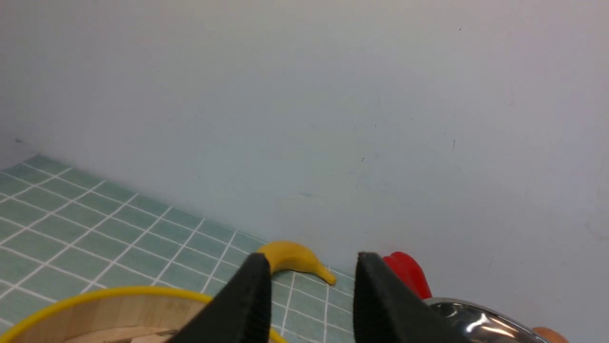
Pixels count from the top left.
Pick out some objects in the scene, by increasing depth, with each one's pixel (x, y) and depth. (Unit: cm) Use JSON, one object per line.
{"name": "yellow rimmed wooden bowl", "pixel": [135, 314], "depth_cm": 33.3}
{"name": "shiny metal bowl", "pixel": [479, 324], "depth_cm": 47.6}
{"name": "yellow banana", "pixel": [280, 255], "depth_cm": 51.3}

